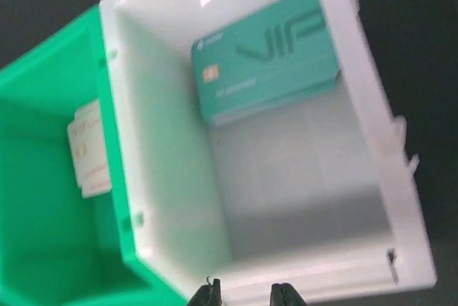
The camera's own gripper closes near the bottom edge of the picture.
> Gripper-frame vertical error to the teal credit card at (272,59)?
2.0 in up.
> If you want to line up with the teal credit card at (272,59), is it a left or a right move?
Right.
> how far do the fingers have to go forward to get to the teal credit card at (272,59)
5.5 in.
